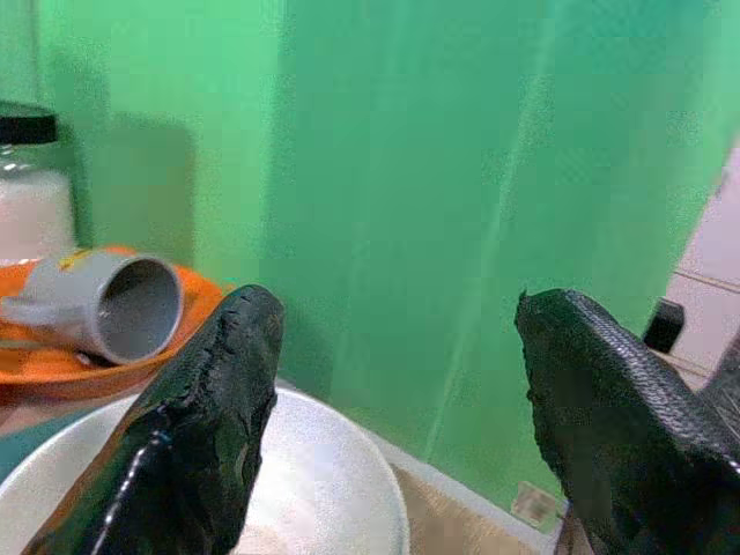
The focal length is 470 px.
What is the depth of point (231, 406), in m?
0.068
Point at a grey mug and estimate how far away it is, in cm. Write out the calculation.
Location: (110, 303)
Endpoints: (79, 351), (108, 248)
Size in pixels = √((108 − 79)² + (351 − 248)²) = 107 px
Physical size ≈ 7.6 cm
Distance from the camera = focal length × physical size / size in pixels = 470 × 7.6 / 107 = 33.4 cm
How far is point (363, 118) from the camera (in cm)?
27.8
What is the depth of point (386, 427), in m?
0.311
